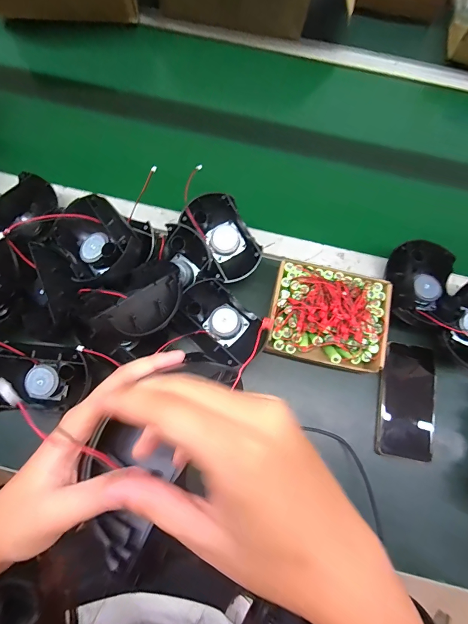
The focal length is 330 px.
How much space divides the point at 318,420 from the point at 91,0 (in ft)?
2.88

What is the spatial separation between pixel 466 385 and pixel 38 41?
1.07m

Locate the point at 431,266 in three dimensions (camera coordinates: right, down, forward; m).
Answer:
(0.303, -0.069, 0.512)

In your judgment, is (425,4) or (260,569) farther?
(425,4)

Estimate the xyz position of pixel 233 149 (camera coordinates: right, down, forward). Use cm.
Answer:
(-0.2, -42.2, 86.6)

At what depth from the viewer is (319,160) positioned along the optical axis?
0.85 metres

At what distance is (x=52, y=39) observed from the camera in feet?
2.41

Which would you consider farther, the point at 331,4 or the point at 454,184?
the point at 454,184

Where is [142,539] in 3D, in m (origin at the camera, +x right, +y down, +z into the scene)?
(-0.048, 0.121, 0.177)

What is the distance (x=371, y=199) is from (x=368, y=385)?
596 mm

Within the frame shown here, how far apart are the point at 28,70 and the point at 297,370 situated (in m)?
0.90

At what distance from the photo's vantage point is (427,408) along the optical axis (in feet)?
1.59

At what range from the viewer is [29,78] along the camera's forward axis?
2.573ft

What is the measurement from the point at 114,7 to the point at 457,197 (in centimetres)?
91.7

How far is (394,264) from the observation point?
0.50m

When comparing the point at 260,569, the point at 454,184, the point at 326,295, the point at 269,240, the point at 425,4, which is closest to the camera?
the point at 260,569

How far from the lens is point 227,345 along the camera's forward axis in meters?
0.49

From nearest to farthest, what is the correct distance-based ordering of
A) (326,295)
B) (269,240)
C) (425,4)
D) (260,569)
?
1. (260,569)
2. (326,295)
3. (269,240)
4. (425,4)

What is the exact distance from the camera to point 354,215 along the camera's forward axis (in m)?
0.92

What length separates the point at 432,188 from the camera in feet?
2.88

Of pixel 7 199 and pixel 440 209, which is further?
pixel 440 209

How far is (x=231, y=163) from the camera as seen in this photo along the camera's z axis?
2.891ft

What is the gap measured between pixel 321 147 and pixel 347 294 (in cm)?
53.7
